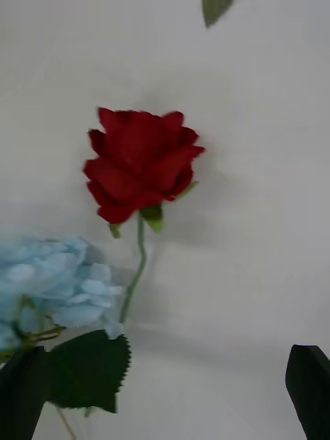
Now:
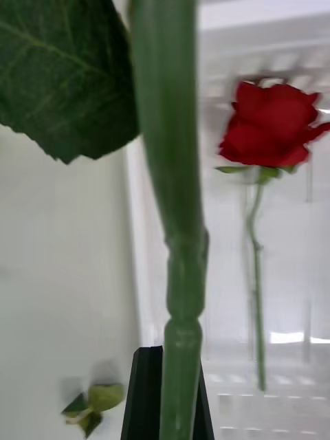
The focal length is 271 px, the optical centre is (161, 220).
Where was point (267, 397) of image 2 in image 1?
out of view
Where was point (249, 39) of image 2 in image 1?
out of view
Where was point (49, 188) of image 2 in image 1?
[310, 255]
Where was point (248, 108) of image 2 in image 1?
out of view
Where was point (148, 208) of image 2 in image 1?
out of view
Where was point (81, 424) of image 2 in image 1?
out of view
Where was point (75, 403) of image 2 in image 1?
out of view
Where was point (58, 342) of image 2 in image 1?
out of view
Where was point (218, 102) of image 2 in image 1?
out of view
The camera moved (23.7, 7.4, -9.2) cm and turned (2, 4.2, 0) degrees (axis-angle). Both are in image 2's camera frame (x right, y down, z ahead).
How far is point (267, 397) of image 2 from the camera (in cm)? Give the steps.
Same point in image 1: out of view, so can't triangulate
Estimated depth ≈ 29.8 cm
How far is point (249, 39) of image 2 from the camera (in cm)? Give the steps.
Same point in image 1: out of view, so can't triangulate
Estimated depth ≈ 16.9 cm
